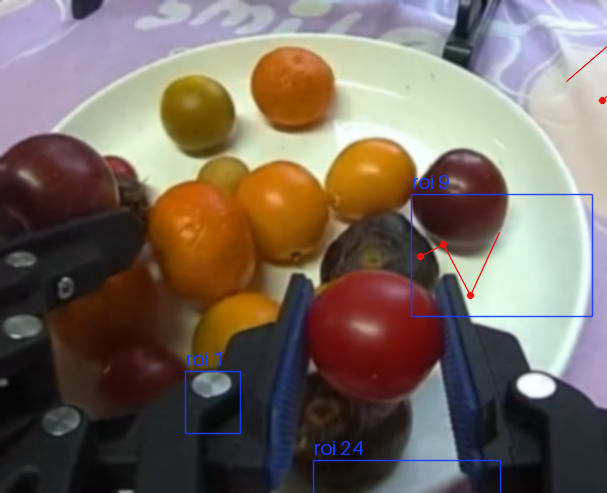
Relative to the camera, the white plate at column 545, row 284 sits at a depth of 0.175 meters.
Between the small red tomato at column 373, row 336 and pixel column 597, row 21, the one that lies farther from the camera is pixel column 597, row 21.
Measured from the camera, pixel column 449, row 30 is 0.316 meters away.
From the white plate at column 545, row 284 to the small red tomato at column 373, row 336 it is 0.106 meters.
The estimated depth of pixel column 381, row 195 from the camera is 0.202 meters.
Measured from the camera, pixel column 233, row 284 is 0.171 meters away.
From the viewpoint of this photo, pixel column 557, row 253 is 0.179 meters away.
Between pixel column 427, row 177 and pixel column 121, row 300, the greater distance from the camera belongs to pixel column 427, row 177.
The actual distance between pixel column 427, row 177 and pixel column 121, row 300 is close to 0.125 meters.
